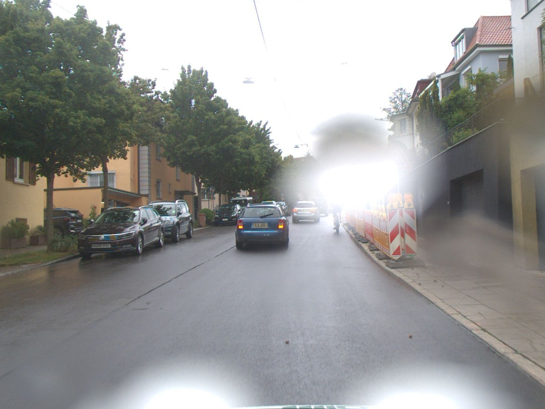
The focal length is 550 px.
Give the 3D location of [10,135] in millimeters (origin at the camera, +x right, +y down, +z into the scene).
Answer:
(-7821, -1977, 16814)

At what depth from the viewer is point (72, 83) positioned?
1718 centimetres

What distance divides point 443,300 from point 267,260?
22.3 feet

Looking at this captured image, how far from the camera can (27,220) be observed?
25.3 m

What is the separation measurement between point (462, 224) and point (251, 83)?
12.8m

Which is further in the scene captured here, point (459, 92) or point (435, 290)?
point (459, 92)

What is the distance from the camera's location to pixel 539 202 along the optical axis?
11866mm

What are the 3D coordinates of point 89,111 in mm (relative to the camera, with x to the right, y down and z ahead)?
(-5950, -2880, 18216)

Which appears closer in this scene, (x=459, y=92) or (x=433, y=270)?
(x=433, y=270)

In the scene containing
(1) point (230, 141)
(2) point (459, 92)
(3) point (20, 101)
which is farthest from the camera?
(1) point (230, 141)

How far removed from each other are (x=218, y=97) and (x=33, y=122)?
2266 cm

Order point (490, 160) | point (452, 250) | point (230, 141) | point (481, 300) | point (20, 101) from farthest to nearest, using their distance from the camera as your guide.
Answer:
point (230, 141) → point (20, 101) → point (452, 250) → point (490, 160) → point (481, 300)

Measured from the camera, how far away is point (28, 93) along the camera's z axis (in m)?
16.1

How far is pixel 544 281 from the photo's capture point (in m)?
9.54

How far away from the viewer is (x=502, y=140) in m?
12.3

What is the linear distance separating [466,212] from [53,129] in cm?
1418

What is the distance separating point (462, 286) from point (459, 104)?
26259mm

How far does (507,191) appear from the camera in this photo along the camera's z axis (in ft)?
39.5

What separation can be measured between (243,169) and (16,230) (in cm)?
2662

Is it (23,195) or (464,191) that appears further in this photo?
(23,195)

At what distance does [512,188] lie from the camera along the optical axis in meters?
12.5

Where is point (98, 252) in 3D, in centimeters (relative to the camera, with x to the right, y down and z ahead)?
(-515, 136, 1657)

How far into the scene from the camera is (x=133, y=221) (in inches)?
701
